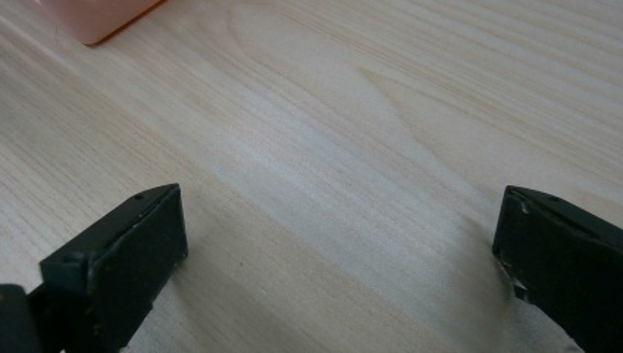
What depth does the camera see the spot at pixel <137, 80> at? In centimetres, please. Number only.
16.1

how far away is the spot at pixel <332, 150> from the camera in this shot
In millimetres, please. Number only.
141

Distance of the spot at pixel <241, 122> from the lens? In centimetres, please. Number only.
14.8

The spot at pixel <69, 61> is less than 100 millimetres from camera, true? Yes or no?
no

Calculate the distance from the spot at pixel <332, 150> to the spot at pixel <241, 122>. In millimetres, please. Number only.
44

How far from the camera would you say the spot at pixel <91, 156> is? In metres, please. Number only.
0.143

